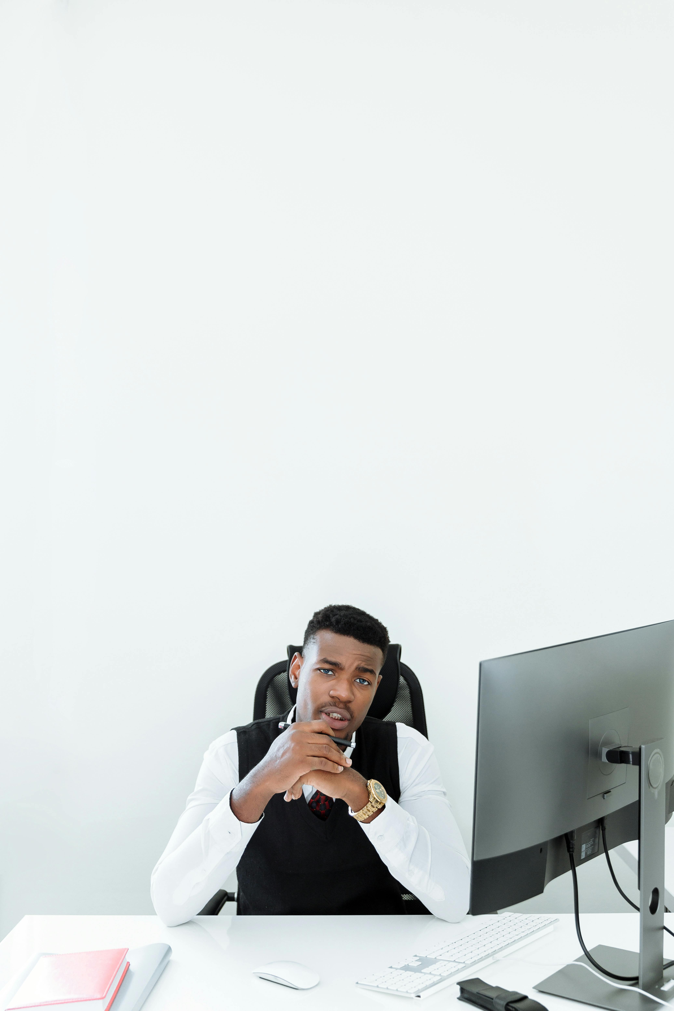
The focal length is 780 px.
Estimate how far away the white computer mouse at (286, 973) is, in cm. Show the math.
Endpoints: (260, 966), (318, 984)
Physical size ~ 9.0 cm
Size in pixels = sqrt((318 - 260)**2 + (984 - 966)**2) = 61 px
Depth = focal length * physical size / size in pixels = 780 * 9.0 / 61 = 115.1 cm
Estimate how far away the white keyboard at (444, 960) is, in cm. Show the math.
Endpoints: (357, 984), (557, 918)
Physical size ~ 33.7 cm
Size in pixels = sqrt((557 - 357)**2 + (984 - 918)**2) = 211 px
Depth = focal length * physical size / size in pixels = 780 * 33.7 / 211 = 124.6 cm
